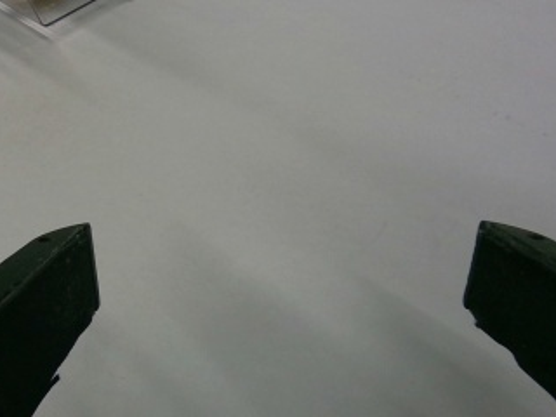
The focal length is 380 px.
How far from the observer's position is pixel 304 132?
170mm

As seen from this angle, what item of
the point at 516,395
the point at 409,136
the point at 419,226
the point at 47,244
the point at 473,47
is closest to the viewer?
the point at 47,244

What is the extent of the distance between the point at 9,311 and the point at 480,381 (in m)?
0.120

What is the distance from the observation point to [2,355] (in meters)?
0.055

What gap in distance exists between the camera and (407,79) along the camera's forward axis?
0.190m

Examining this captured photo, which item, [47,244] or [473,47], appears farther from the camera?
[473,47]

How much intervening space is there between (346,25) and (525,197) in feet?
0.436

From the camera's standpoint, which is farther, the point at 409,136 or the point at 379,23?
the point at 379,23

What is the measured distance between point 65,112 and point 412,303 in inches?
7.03

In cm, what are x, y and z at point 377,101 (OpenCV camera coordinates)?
(4.6, -5.0, 18.1)

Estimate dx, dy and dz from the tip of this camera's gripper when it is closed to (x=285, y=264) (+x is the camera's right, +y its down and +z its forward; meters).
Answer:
(0.003, 0.013, 0.021)

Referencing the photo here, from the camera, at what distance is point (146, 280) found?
0.130m

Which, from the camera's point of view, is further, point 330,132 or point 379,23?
point 379,23

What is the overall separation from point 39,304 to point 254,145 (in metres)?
0.116

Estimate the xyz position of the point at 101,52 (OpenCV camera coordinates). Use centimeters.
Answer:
(-10.1, -9.0, 20.8)

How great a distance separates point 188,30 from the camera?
219 mm

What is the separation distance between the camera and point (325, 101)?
18.1 cm

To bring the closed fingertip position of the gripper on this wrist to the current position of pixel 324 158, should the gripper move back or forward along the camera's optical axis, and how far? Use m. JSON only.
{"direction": "forward", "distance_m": 0.049}

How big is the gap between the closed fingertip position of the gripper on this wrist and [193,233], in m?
0.042

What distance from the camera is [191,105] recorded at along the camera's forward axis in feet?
0.595

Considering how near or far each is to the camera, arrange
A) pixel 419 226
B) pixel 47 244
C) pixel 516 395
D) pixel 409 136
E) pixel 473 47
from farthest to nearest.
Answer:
pixel 473 47 > pixel 409 136 > pixel 419 226 > pixel 516 395 > pixel 47 244

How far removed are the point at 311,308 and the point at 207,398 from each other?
42 mm

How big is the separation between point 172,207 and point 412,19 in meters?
0.174

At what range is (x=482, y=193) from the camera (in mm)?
150

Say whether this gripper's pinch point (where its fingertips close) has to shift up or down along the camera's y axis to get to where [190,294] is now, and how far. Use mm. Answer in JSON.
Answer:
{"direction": "down", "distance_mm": 23}

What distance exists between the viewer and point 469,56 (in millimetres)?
199

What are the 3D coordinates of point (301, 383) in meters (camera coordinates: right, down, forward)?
(0.007, 0.051, 0.112)
